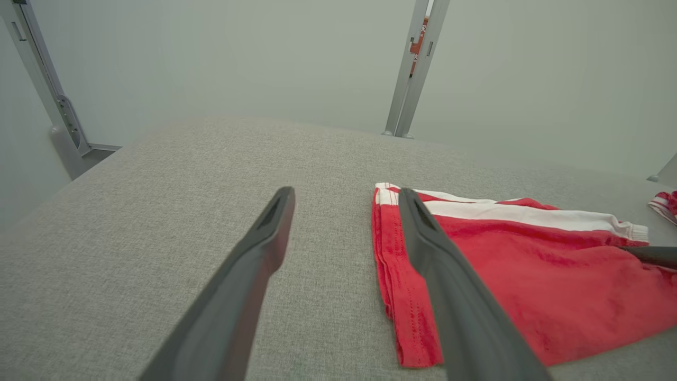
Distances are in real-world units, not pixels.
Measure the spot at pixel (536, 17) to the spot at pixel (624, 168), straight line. Approx. 0.661 m.
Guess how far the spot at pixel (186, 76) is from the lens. Approx. 0.721 m.
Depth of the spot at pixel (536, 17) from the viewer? Approx. 0.613 m.
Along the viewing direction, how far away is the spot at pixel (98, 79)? Approx. 0.722 m.
